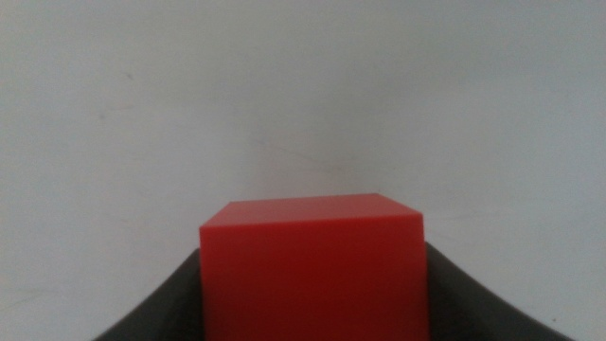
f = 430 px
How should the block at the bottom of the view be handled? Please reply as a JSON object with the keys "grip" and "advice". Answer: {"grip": "opposite flat sides", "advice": "Close on the sides evenly and hold firmly enough to prevent slipping, without excessive force."}
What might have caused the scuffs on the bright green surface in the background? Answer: The surface is pale grey, not green; the cause is unclear.
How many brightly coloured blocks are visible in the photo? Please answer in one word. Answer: One
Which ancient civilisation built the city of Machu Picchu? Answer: The Inca civilisation
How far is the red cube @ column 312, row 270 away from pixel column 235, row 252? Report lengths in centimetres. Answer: 1.8cm.
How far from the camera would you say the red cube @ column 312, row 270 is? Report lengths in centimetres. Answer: 9.9cm.
